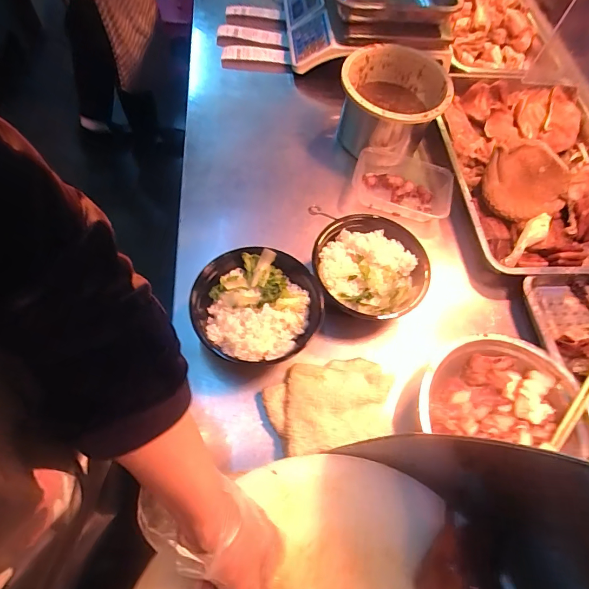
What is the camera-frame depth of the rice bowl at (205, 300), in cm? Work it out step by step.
Edge pixels: (188, 305), (324, 305)
Physical size across the line of sight ≈ 18.7 cm
Size in pixels = 324 − 188 = 136 px
Focal length ≈ 400 px
Depth = focal length × physical size ÷ size in pixels = 400 × 18.7 ÷ 136 = 55.0 cm
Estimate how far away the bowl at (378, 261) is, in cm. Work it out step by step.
Edge pixels: (312, 267), (430, 267)
Physical size across the line of sight ≈ 17.3 cm
Size in pixels = 430 − 312 = 118 px
Depth = focal length × physical size ÷ size in pixels = 400 × 17.3 ÷ 118 = 58.6 cm
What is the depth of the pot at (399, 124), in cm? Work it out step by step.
Edge pixels: (343, 89), (453, 89)
Physical size across the line of sight ≈ 20.1 cm
Size in pixels = 453 − 343 = 110 px
Depth = focal length × physical size ÷ size in pixels = 400 × 20.1 ÷ 110 = 73.1 cm
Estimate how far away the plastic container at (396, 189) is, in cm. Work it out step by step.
Edge pixels: (353, 173), (452, 200)
Physical size across the line of sight ≈ 17.8 cm
Size in pixels = √((452 − 353)² + (200 − 173)²) = 103 px
Depth = focal length × physical size ÷ size in pixels = 400 × 17.8 ÷ 103 = 69.1 cm
